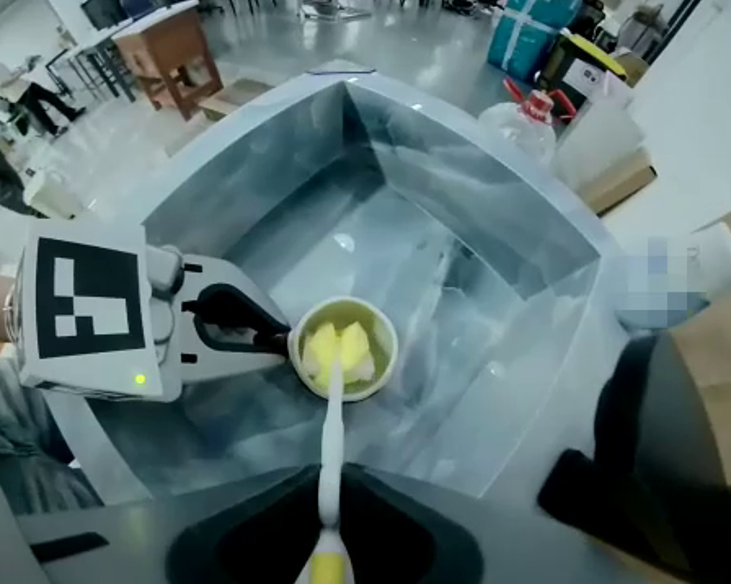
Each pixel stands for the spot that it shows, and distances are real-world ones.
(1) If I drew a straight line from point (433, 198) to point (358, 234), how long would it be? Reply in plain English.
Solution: My estimate is 109 millimetres.
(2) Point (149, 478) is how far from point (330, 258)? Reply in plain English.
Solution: Around 285 millimetres, point to point.
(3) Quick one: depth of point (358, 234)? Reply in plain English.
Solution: Roughly 321 millimetres from the viewpoint.
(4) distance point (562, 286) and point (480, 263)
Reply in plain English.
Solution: Somewhere around 110 millimetres.
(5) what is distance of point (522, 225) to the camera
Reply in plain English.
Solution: The camera is 258 millimetres from point (522, 225).
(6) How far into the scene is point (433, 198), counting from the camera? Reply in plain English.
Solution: 323 millimetres or so.
